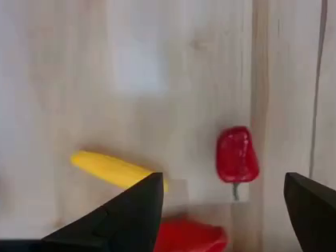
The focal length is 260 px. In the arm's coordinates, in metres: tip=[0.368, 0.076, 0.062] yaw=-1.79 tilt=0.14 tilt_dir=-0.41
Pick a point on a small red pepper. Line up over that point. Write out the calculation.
Small red pepper: pixel (237, 156)
Spot straight below the gripper: (220, 155)
Gap right in the image ≈ 0.010 m
Gap up in the image ≈ -0.001 m
Image right, in the arm's axes = (cos(yaw), sin(yaw)) = (cos(-1.79), sin(-1.79)) = (-0.217, -0.976)
Image up, in the arm's axes = (-sin(yaw), cos(yaw)) = (0.976, -0.217)
Move = gap right × image right + gap up × image up = 0.010 × (-0.217, -0.976) + (-0.001) × (0.976, -0.217) = (-0.003, -0.010) m
New position = tip + move = (0.368, 0.076) + (-0.003, -0.010) = (0.365, 0.066) m
Length of the move = √((-0.003)² + (-0.010)²) = 0.010 m
Lined up already (within 0.02 m)? 0.010 < 0.02, so yes
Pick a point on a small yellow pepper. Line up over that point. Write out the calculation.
Small yellow pepper: pixel (115, 170)
Spot straight below the gripper: (220, 155)
Gap right in the image ≈ -0.064 m
Gap up in the image ≈ -0.010 m
Image right, in the arm's axes = (cos(yaw), sin(yaw)) = (cos(-1.79), sin(-1.79)) = (-0.217, -0.976)
Image up, in the arm's axes = (-sin(yaw), cos(yaw)) = (0.976, -0.217)
Move = gap right × image right + gap up × image up = -0.064 × (-0.217, -0.976) + (-0.010) × (0.976, -0.217) = (0.004, 0.065) m
New position = tip + move = (0.368, 0.076) + (0.004, 0.065) = (0.372, 0.141) m
Length of the move = √(0.004² + 0.065²) = 0.065 m
Lined up already (within 0.02 m)? 0.065 ≥ 0.02, so no
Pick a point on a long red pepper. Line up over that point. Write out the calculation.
Long red pepper: pixel (184, 250)
Spot straight below the gripper: (220, 155)
Gap right in the image ≈ -0.021 m
Gap up in the image ≈ -0.060 m
Image right, in the arm's axes = (cos(yaw), sin(yaw)) = (cos(-1.79), sin(-1.79)) = (-0.217, -0.976)
Image up, in the arm's axes = (-sin(yaw), cos(yaw)) = (0.976, -0.217)
Move = gap right × image right + gap up × image up = -0.021 × (-0.217, -0.976) + (-0.060) × (0.976, -0.217) = (-0.054, 0.034) m
New position = tip + move = (0.368, 0.076) + (-0.054, 0.034) = (0.314, 0.110) m
Length of the move = √((-0.054)² + 0.034²) = 0.064 m
Lined up already (within 0.02 m)? 0.064 ≥ 0.02, so no
